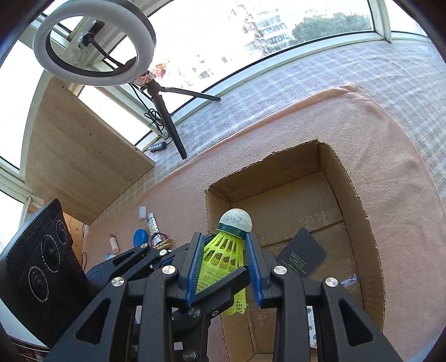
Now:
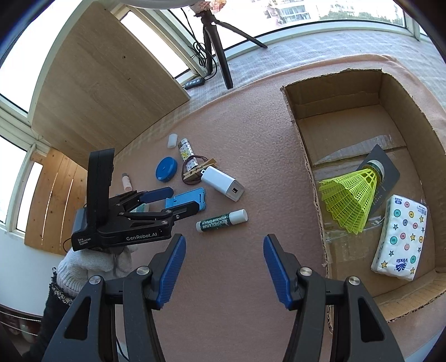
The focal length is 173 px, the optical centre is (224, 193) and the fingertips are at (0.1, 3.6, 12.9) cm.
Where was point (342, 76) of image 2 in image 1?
[267, 162]
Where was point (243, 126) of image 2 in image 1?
[191, 206]
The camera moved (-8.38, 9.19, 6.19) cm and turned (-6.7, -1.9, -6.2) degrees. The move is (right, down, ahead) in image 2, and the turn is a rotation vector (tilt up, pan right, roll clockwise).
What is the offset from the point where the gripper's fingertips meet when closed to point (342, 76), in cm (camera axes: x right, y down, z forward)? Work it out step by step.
In image 1: (267, 162)
Lens distortion: too large to triangulate
Estimated depth ≈ 14.1 cm
Right of the camera ≈ 15.1 cm
Down from the camera ≈ -14.8 cm
Offset = (right, down, depth) - fingertips = (15.1, -14.8, 14.1) - (0.1, 3.6, 12.9) = (15.0, -18.4, 1.2) cm
If I closed now, would that point be between the fingertips? no
